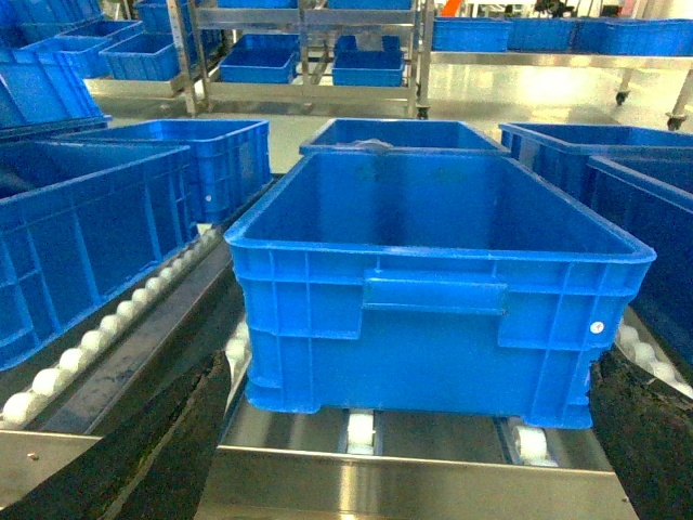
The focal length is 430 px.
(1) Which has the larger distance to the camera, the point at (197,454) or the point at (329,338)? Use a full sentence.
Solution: Of the point at (197,454) and the point at (329,338), the camera is farther from the point at (329,338).
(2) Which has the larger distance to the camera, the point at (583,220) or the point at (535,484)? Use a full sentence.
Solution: Of the point at (583,220) and the point at (535,484), the camera is farther from the point at (583,220).
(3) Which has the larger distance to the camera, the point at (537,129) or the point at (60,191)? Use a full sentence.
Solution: Of the point at (537,129) and the point at (60,191), the camera is farther from the point at (537,129).
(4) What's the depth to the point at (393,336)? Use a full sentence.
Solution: The point at (393,336) appears at a camera distance of 34.9cm.
